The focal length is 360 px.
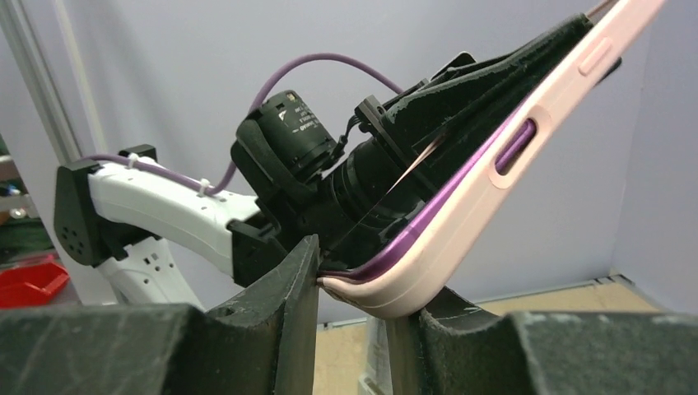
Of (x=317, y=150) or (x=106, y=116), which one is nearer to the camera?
(x=317, y=150)

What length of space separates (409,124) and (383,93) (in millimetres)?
505

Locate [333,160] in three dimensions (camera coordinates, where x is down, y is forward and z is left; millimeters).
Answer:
(-31, 260, 16)

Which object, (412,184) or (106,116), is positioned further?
(106,116)

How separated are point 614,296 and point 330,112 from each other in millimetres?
675

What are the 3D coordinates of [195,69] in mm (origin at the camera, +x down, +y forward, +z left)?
(-234, 625, 282)

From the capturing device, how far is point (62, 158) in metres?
0.587

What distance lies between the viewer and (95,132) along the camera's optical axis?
64.1cm

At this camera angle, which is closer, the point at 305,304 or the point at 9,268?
the point at 305,304

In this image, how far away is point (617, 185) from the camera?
742mm

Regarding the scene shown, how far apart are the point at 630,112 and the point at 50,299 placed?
4.965 ft

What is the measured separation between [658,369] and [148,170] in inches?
15.92

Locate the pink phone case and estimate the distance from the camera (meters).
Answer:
(461, 223), 0.084 meters

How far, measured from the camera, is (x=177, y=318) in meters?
0.033

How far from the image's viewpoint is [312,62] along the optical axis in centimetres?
61.7

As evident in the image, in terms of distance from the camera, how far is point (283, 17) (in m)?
0.599

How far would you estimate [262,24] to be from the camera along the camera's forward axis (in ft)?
1.975

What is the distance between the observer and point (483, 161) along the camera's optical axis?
0.284 ft
